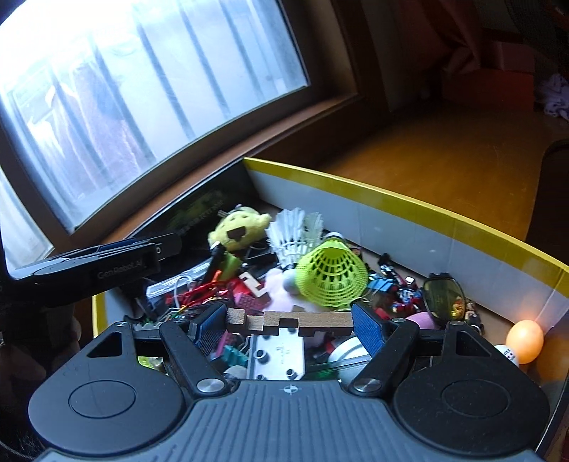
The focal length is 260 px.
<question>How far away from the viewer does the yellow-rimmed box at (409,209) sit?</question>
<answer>The depth is 0.223 meters.</answer>
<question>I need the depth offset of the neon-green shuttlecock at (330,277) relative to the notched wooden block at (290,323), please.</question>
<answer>By about 0.099 meters.</answer>
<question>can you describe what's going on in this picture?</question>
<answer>a black two-fingered gripper is holding a light wooden piece above a yellow-rimmed box full of small jumbled items. the box sits on a brown surface next to a bright window.</answer>
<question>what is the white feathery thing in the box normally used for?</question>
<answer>playing badminton</answer>
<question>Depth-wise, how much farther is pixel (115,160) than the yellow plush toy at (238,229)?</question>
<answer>Around 0.117 meters, I think.</answer>
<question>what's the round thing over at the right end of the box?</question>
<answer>a small orange ball</answer>
